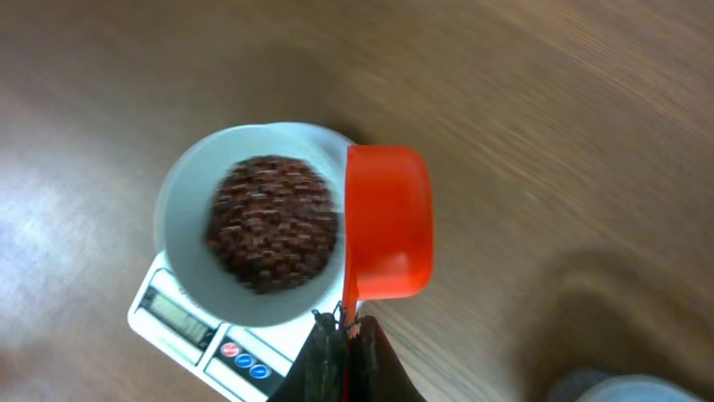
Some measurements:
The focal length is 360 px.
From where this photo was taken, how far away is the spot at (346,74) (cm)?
29.6

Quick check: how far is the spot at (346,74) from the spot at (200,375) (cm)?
27.3

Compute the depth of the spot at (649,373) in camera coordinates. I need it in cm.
26.8

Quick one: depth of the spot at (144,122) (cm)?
31.5

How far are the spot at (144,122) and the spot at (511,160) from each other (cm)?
31.0

